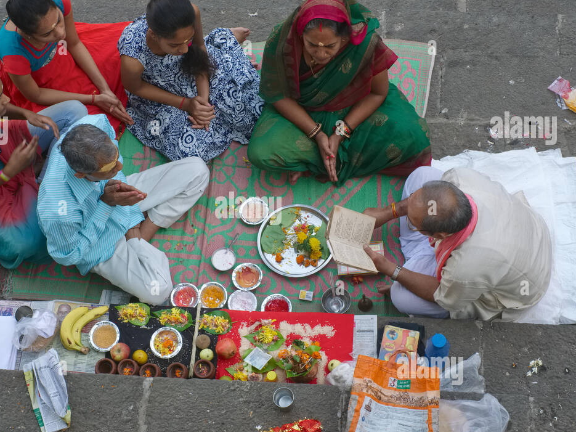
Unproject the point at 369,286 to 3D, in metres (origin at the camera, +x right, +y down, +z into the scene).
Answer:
(0.54, 0.48, 4.22)

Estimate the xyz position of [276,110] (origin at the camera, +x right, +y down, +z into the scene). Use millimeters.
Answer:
(-87, -760, 4524)

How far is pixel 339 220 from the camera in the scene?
405 centimetres

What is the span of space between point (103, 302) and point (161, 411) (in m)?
1.13

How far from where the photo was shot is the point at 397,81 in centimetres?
493

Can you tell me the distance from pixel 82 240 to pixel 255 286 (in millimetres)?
1166

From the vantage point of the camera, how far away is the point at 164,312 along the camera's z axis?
3843 mm

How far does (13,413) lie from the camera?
10.5ft

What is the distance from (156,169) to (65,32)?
1133 millimetres

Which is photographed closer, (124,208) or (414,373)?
(414,373)

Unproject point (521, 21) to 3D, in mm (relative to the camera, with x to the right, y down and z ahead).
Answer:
(1847, -1543, 5149)

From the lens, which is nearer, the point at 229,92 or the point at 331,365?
the point at 331,365

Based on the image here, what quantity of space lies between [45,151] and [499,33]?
142 inches

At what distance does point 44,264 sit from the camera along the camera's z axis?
4.27 meters

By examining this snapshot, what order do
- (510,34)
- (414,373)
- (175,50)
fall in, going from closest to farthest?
1. (414,373)
2. (175,50)
3. (510,34)

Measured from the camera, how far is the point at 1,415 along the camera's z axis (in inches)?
126

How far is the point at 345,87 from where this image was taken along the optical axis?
4.30 meters

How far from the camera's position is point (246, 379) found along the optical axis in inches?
143

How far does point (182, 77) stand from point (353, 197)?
4.94 feet

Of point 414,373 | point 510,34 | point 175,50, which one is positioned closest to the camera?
point 414,373

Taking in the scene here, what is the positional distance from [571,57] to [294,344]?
318 cm

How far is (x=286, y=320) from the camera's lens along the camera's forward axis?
3860 millimetres

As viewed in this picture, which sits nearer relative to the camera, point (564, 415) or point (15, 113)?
point (564, 415)
